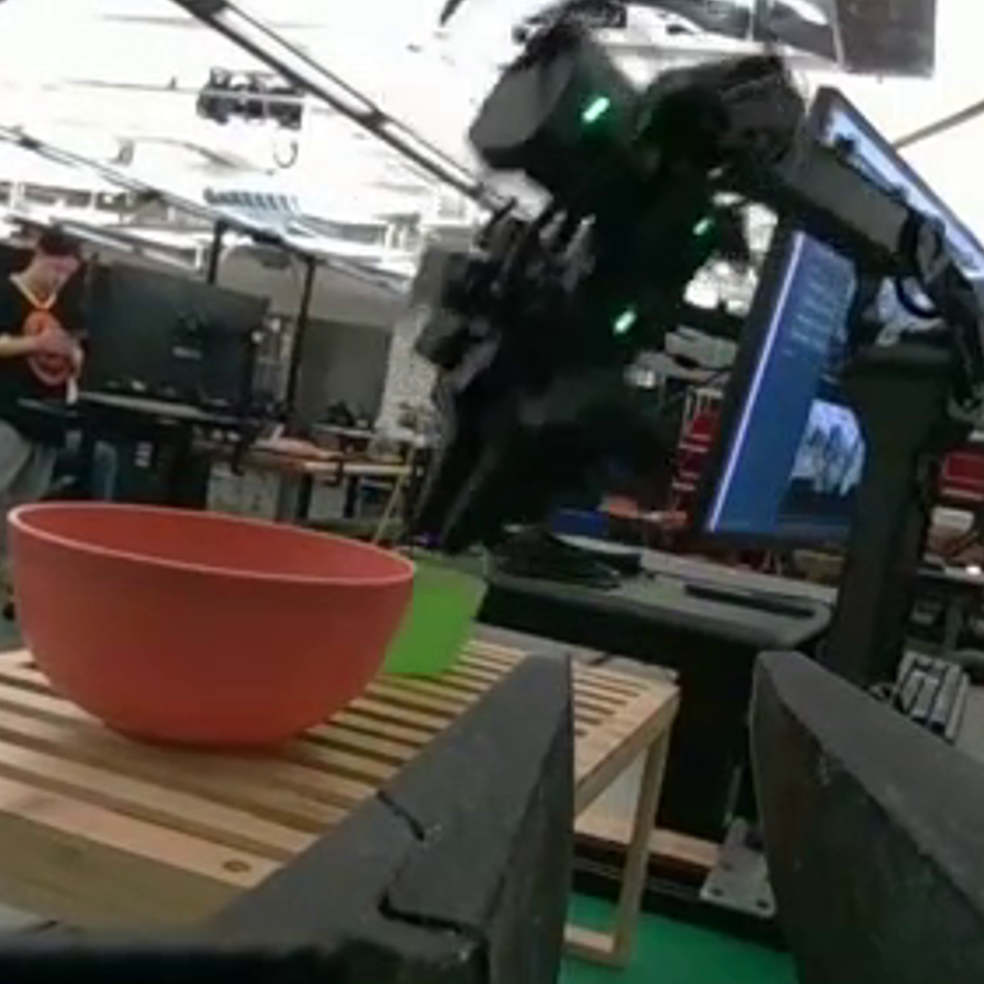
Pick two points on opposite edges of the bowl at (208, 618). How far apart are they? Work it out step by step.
Physical size ≈ 12.3 cm
Edges: (20, 612), (386, 645)
Apparent size = sqrt((386 - 20)^2 + (645 - 612)^2) = 367 px
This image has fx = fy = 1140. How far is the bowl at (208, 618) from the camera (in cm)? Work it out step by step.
Distance = focal length * physical size / apparent size = 1140 * 12.3 / 367 = 38.2 cm
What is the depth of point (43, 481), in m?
5.02
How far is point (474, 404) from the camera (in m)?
0.54
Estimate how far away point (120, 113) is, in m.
5.31
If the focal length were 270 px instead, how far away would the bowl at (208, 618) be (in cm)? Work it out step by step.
Distance = focal length * physical size / apparent size = 270 * 12.3 / 367 = 9.0 cm
